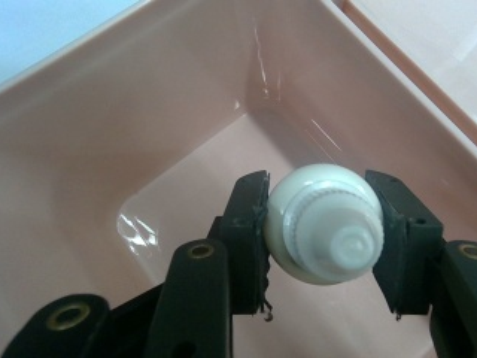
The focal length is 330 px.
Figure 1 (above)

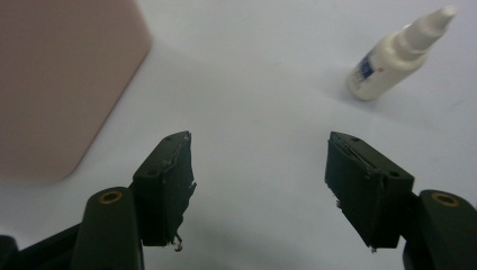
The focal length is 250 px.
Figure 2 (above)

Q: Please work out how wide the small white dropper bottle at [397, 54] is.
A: 28 mm.
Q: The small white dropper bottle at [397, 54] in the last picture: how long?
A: 81 mm.
